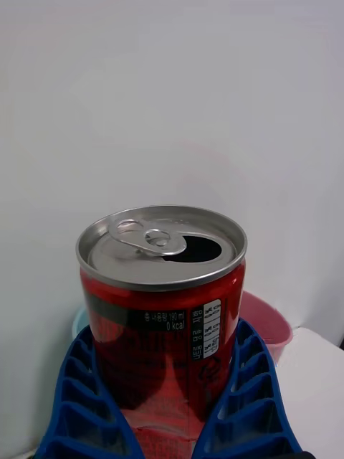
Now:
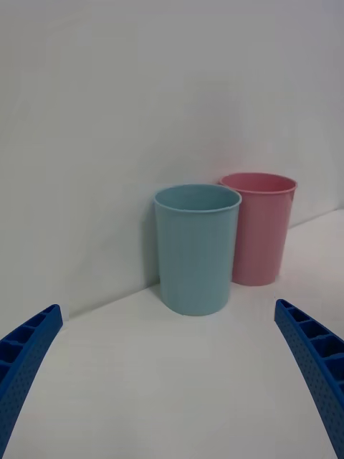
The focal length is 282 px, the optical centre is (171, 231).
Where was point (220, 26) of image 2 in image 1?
[234, 96]
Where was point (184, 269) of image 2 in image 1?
out of view
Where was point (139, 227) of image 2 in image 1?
[40, 358]
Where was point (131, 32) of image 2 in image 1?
[104, 54]
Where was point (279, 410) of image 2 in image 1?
out of view
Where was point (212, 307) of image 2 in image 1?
out of view
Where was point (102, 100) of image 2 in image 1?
[18, 144]
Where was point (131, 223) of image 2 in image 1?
[26, 352]
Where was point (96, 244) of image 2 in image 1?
out of view
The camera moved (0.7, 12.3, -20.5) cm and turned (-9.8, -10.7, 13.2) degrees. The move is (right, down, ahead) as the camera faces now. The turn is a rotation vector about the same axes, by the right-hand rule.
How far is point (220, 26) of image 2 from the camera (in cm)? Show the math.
In image 1: (234, 96)
Lens distortion: small
Corrected for the turn = (234, 96) rotated by (9.8, 10.7, -13.2) degrees = (257, 1)
Parallax in x = 257 - 220 = 37 px
Pixels from centre = 257 - 171 = 86 px
Depth = (focal length · move right - pixels from centre · move ahead) / parallax = (282 · 0.7 - 86 · (-20.5)) / 37 = (197.4 - (-1763)) / 37 = 1960.4 / 37 = 53.0 cm
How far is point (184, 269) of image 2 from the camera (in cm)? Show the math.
In image 1: out of view, so can't triangulate
Depth by eye ≈ 51.4 cm
